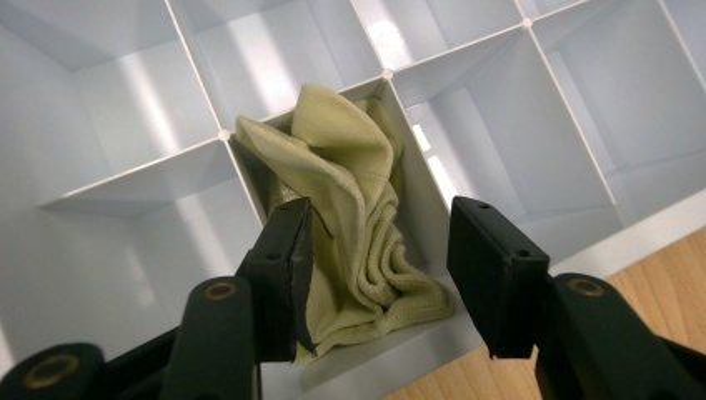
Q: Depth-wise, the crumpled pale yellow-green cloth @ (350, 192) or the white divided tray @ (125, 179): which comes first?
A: crumpled pale yellow-green cloth
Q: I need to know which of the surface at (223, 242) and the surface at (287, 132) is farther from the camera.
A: surface at (223, 242)
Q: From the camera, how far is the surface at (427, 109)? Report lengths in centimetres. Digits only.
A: 18.1
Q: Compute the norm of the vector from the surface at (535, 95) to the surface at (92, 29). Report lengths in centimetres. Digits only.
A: 18.0
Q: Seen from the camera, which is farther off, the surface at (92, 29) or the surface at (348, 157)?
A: surface at (92, 29)
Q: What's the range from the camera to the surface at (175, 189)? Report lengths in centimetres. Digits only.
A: 14.4
